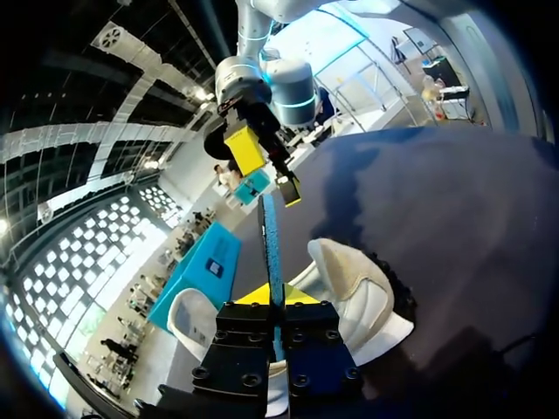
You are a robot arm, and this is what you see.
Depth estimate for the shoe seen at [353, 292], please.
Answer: I'd say 9.8 cm.
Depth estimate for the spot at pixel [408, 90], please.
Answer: I'd say 214.4 cm.
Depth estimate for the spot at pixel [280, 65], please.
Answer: I'd say 29.0 cm.
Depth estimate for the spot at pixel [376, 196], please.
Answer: I'd say 29.6 cm.
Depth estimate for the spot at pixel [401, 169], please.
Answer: I'd say 28.2 cm.
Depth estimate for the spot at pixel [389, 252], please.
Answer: I'd say 19.9 cm.
